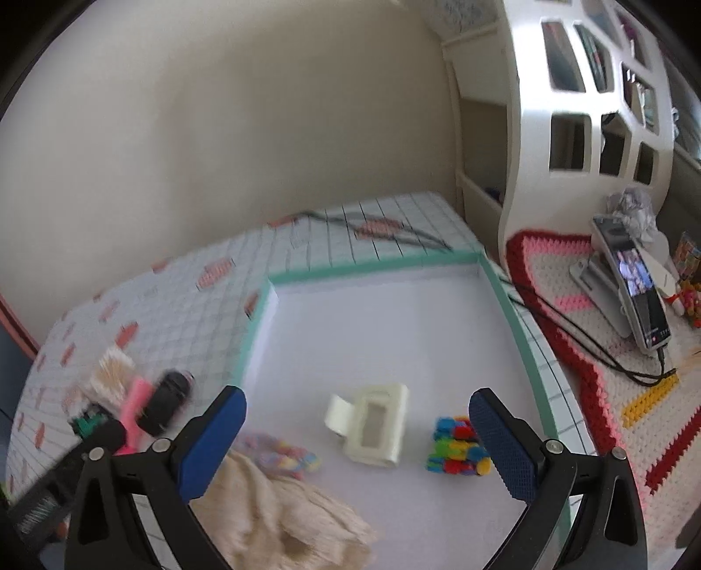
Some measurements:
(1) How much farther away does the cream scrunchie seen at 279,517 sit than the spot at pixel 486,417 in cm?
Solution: 2.5 cm
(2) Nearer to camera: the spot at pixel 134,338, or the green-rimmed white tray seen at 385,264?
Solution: The green-rimmed white tray seen at 385,264
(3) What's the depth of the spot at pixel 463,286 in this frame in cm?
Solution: 25.8 cm
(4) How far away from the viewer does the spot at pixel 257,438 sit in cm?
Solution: 17.8 cm
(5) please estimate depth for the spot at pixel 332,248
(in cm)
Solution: 35.4 cm
